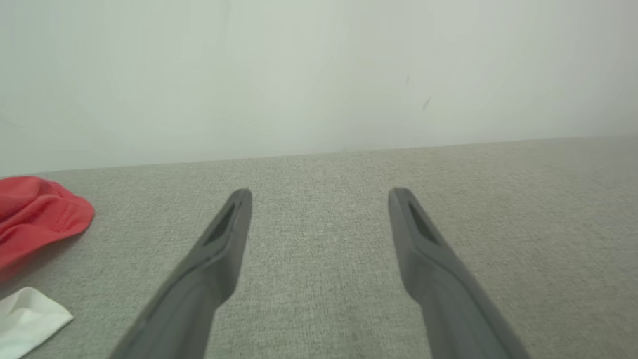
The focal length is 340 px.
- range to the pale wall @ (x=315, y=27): 43 centimetres
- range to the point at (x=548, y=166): 30 centimetres
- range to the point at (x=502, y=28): 46 centimetres
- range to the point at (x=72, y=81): 42 centimetres
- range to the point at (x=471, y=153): 34 centimetres
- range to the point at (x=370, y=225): 22 centimetres
